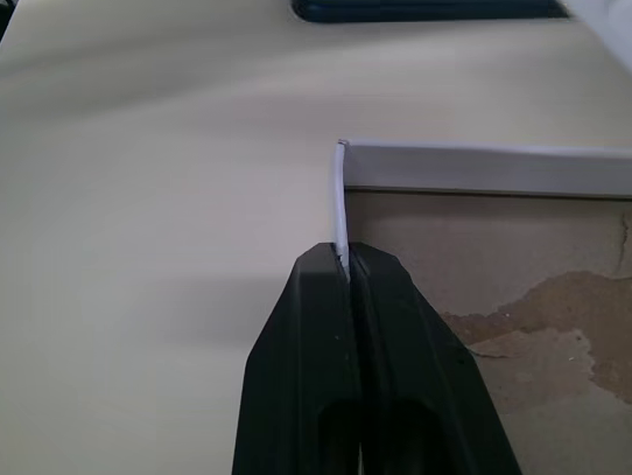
Calculate the distance from pixel column 308, row 92 to pixel column 602, row 363.
(A) 18.0 centimeters
(B) 12.1 centimeters
(C) 8.2 centimeters

B

Range to pixel column 54, row 145?
(A) 30.0 centimeters
(B) 60.2 centimeters
(C) 14.9 centimeters

C

Pixel column 353, row 239 and pixel column 187, row 40: which is further from the camera?
(A) pixel column 187, row 40
(B) pixel column 353, row 239

A

